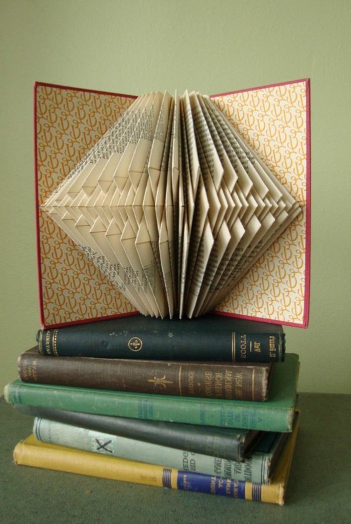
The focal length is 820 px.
Prompt: Does the red hardcover book at x=150, y=205 fall at a range of less than 80 centimeters from the camera?
Response: Yep.

Prompt: How far is the yellow book at x=154, y=472 from me, looking through this camera in centimeters? Roughly is fine.
Response: 61

Prompt: Tell me the distance from the viewpoint to the hardcover book at x=171, y=403. Use centimeters. Roughly is fine.
Response: 59

Prompt: How far does the stack of books lie from the point of view of this shot in centimeters? Roughly is fine.
Response: 60

Prompt: What's the camera depth reading for the brown book at x=150, y=376 in centimeters? Roughly is fine.
Response: 60

